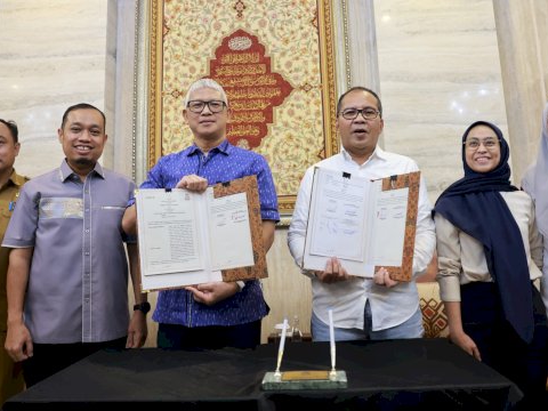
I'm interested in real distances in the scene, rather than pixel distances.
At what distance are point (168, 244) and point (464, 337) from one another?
1.08 m

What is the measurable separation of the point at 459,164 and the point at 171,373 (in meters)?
2.47

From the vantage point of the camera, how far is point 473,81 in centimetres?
293

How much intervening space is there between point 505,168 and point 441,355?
95 centimetres

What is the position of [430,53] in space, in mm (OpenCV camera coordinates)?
(1094, -1061, 2988)

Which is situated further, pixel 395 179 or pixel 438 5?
pixel 438 5

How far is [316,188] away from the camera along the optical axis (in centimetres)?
145

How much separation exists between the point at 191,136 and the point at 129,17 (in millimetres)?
1083

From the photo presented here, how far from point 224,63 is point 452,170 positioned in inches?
71.3

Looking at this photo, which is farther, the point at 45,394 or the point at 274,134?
the point at 274,134

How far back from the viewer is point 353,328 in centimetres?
158

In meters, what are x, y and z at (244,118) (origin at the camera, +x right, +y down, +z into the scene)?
(-0.21, -0.64, 3.19)

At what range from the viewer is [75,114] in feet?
5.92

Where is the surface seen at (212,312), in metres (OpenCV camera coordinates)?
(-0.21, 0.37, 1.52)

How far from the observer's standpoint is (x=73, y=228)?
1751mm

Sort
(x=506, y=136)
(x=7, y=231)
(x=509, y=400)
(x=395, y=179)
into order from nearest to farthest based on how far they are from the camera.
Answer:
(x=509, y=400), (x=395, y=179), (x=7, y=231), (x=506, y=136)

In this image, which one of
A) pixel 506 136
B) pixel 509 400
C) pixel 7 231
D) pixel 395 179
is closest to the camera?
pixel 509 400

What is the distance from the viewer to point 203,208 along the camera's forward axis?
1.38m

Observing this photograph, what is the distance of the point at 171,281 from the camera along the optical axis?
1340mm

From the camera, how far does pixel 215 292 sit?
4.63 feet

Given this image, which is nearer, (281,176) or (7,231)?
(7,231)

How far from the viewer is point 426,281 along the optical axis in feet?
8.63

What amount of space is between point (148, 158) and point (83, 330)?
173 centimetres
